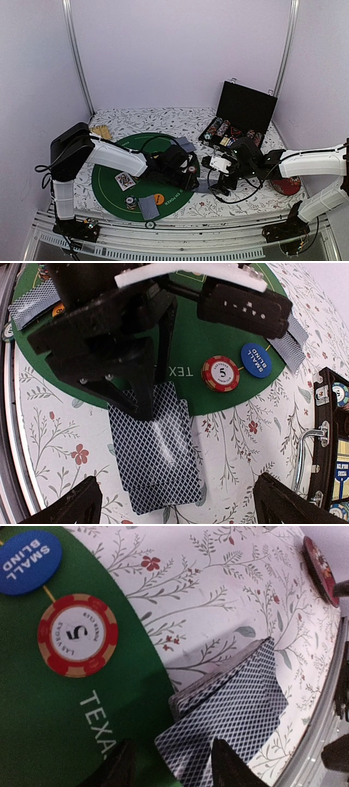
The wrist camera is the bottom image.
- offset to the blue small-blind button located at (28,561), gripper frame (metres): left by 0.085 / up by 0.103 / forward by 0.029
